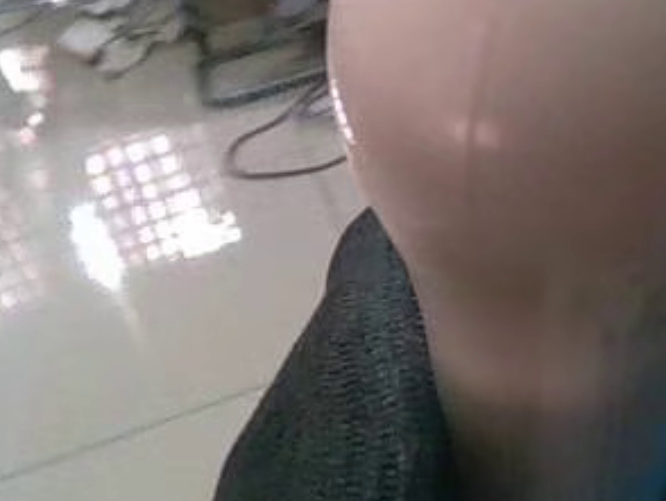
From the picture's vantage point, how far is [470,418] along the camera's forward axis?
0.06 meters

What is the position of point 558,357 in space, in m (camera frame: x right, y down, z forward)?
(0.014, 0.007, 0.058)

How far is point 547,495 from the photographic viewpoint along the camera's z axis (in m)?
0.07

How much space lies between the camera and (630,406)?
0.06m

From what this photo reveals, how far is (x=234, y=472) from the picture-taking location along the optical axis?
6.8 centimetres

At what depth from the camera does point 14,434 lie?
1133 mm

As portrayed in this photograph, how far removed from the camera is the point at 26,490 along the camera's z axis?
106.7 cm

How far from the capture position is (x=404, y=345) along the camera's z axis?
6.8 cm

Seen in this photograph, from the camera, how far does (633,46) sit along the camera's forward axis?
0.06m

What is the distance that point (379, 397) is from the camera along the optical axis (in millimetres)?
65

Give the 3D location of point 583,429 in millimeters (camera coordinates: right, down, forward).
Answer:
(16, 12, 60)
